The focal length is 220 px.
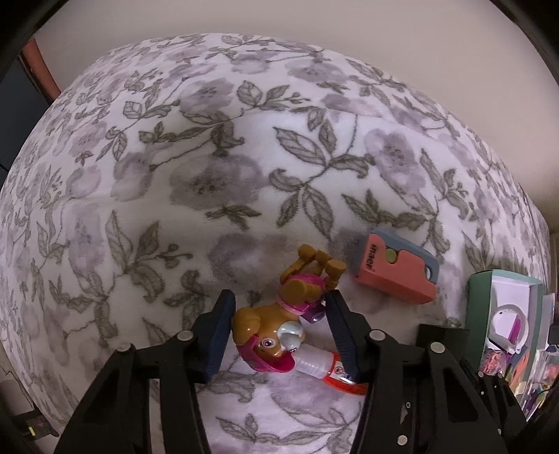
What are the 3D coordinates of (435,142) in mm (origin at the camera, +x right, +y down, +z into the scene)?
(188, -117, 187)

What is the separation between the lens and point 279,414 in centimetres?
11.7

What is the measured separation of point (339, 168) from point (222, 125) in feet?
0.37

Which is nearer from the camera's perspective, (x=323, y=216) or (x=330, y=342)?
(x=330, y=342)

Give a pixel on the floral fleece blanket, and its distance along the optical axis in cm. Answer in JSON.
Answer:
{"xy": [210, 174], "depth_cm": 16.0}

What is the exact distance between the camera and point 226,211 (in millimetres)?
151

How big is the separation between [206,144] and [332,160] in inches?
4.32

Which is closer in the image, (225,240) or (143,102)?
(225,240)

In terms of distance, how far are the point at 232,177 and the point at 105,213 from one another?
116mm

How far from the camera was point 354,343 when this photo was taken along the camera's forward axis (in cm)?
7.1

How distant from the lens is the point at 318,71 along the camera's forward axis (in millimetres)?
206

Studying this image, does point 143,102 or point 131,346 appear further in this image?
point 143,102

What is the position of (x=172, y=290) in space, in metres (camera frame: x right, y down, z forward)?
(-0.074, 0.036, 0.135)

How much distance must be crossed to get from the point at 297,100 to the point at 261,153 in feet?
0.27

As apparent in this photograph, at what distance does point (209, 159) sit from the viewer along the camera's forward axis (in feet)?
0.54

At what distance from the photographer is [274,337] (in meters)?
0.10

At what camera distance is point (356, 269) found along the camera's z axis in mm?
134

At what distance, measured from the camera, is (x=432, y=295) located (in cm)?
12.5
